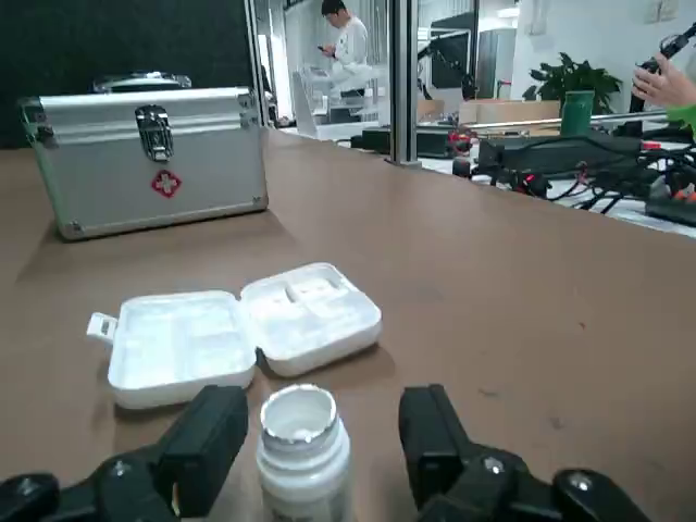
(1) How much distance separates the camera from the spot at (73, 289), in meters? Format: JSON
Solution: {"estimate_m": 0.372}
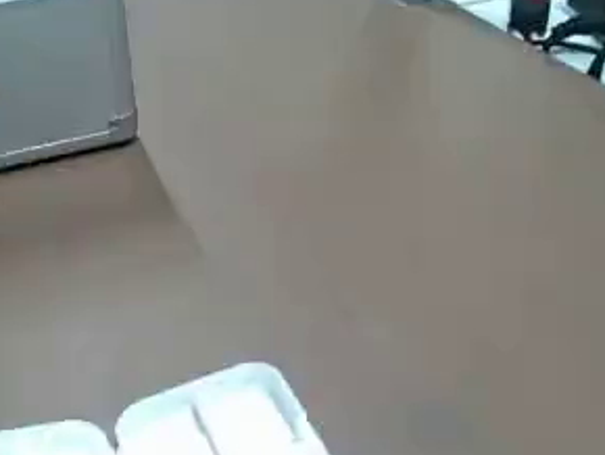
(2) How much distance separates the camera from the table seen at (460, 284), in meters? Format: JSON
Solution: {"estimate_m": 0.438}
